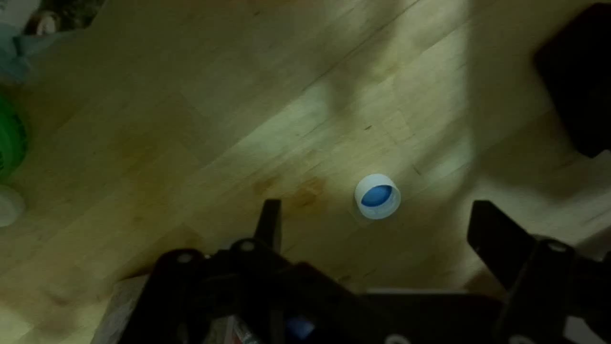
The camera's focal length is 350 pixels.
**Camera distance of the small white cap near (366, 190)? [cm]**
24.7

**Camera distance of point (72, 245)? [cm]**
23.9

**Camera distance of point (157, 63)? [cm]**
18.9

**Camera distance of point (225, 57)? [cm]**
19.3

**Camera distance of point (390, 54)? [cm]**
20.7

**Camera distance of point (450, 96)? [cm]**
22.8

